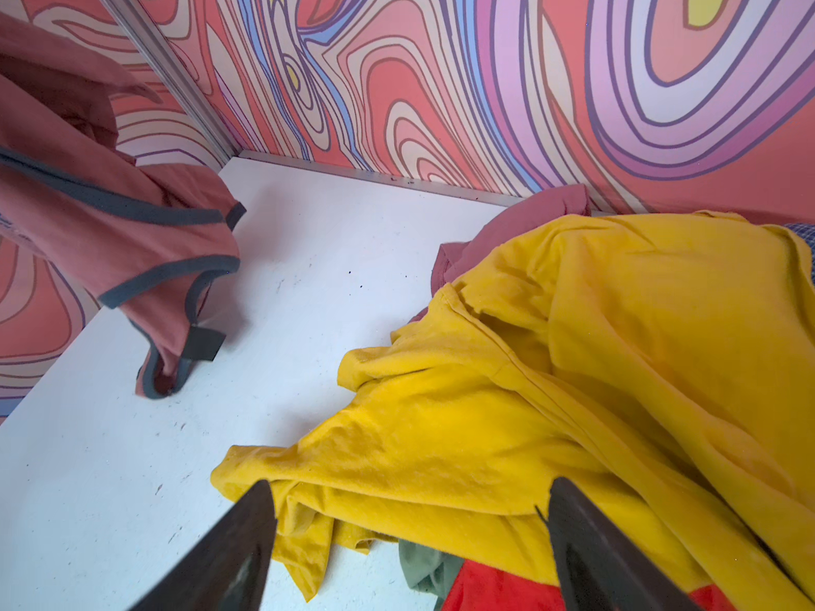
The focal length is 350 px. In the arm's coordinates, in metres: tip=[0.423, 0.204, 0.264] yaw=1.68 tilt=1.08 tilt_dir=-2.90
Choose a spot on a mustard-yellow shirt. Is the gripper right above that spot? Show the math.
Mustard-yellow shirt: pixel (628, 366)
Spot straight below the gripper: (460, 525)
Gap right in the picture ~ 0.104 m
Gap up in the picture ~ 0.066 m
Picture right, in the arm's axes = (cos(yaw), sin(yaw)) = (cos(1.68), sin(1.68)) = (-0.109, 0.994)
Picture up, in the arm's axes = (-sin(yaw), cos(yaw)) = (-0.994, -0.109)
Move = gap right * picture right + gap up * picture up = 0.104 * (-0.109, 0.994) + 0.066 * (-0.994, -0.109) = (-0.077, 0.096) m
New position = tip + move = (0.423, 0.204) + (-0.077, 0.096) = (0.346, 0.300) m
Distance to move = sqrt((-0.077)**2 + 0.096**2) = 0.123 m
Lined up (within 0.02 m)? 0.123 >= 0.02, so no
